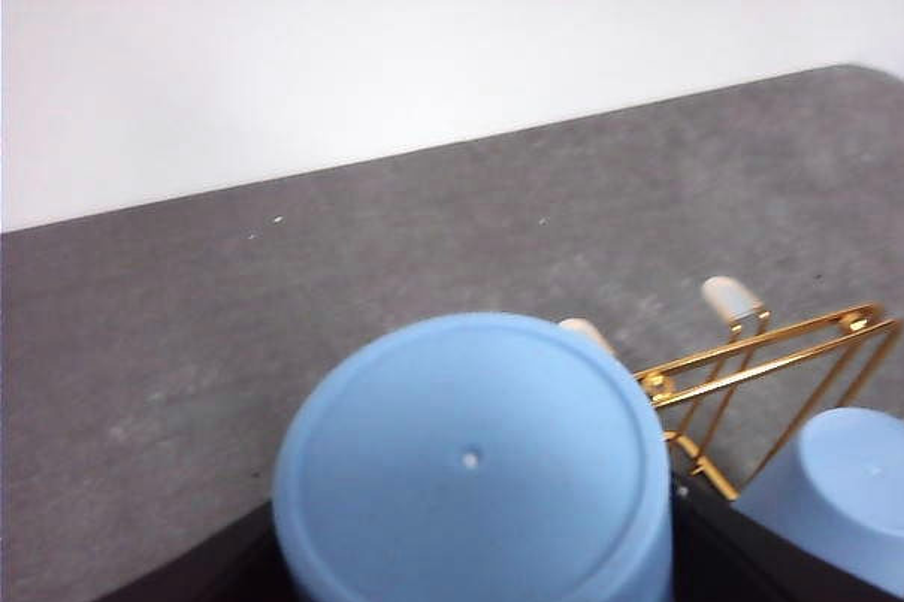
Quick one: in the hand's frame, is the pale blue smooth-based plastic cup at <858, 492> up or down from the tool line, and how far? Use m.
down by 0.056 m

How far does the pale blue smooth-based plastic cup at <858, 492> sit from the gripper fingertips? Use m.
0.170 m

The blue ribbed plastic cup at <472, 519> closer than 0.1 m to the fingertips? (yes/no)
yes

